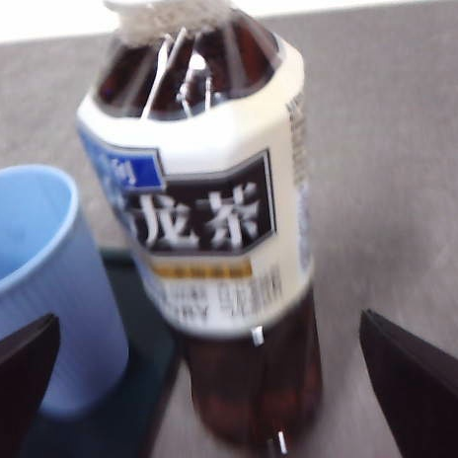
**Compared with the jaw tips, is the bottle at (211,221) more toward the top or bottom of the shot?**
top

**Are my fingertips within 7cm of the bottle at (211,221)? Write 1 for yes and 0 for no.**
1

